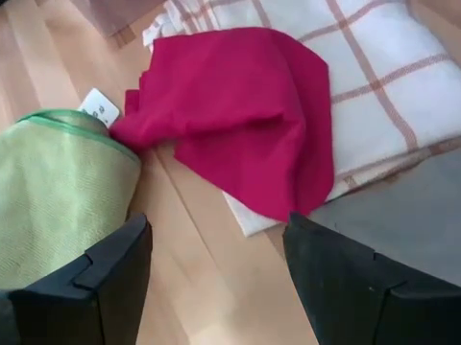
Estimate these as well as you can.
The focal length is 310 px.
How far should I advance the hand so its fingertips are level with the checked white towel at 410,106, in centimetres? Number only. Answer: 12.2
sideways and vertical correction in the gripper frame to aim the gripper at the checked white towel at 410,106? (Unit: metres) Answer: 0.145 right, 0.028 up
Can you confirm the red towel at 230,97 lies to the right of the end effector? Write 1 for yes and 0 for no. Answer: 1
